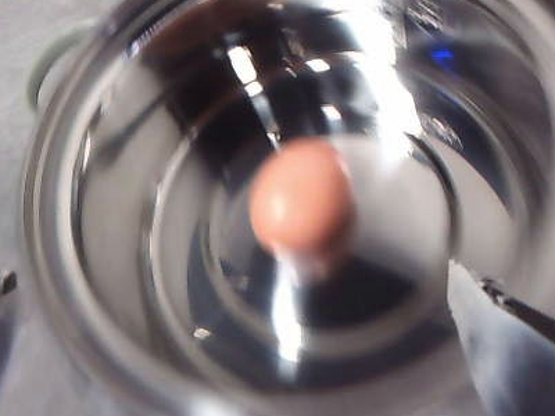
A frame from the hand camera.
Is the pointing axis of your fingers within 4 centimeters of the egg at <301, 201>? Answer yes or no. no
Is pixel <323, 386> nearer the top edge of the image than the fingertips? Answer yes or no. no
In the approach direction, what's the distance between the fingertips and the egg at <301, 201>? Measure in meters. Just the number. 0.145
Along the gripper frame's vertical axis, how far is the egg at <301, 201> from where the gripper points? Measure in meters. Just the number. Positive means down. 0.045
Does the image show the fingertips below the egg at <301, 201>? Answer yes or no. yes
